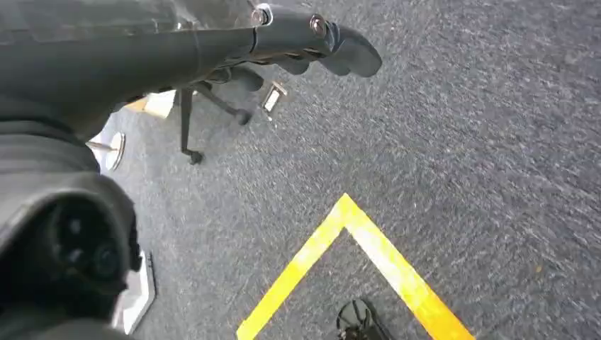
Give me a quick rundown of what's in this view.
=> The camera is looking down at a dark grey carpet with a yellow V-shaped marking on it. A black robotic hand and other dark robot parts fill the upper left, and the tip of a black shoe shows at the bottom. Along the left there are black legs that look like a chair base, plus some pale items that are hard to identify.
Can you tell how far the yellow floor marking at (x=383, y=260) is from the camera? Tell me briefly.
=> From the lens, the yellow floor marking at (x=383, y=260) is about 56.3 centimetres away.
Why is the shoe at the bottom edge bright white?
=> It isn't white, the shoe at the bottom is black.
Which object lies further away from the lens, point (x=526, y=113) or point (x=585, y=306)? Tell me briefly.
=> Comparing point (x=526, y=113) with point (x=585, y=306), the object at greater depth is point (x=526, y=113).
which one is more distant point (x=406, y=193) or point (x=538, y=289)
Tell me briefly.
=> In this photo, of point (x=406, y=193) and point (x=538, y=289), the more distant one is point (x=406, y=193).
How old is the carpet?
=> Can't tell from the photo.
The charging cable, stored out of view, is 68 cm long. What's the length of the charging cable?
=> The charging cable is 68 cm long, going by the note.
